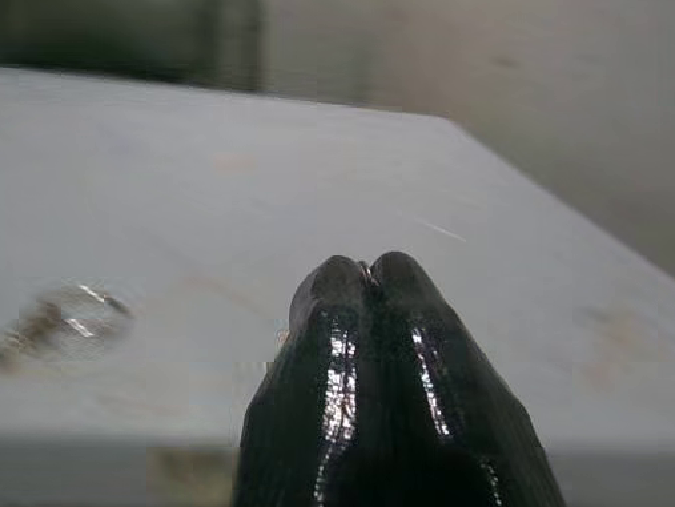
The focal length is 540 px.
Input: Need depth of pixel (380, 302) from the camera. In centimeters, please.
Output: It's roughly 7.9 cm from the lens.
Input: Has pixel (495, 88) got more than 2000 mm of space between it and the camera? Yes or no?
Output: no
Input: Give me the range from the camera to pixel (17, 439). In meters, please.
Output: It's roughly 0.203 m from the lens.
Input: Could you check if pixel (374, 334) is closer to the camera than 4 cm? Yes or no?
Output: no
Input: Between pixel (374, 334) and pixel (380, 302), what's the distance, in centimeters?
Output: Close to 0.7 cm.
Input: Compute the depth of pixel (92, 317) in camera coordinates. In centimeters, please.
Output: I'd estimate 25.8 cm.
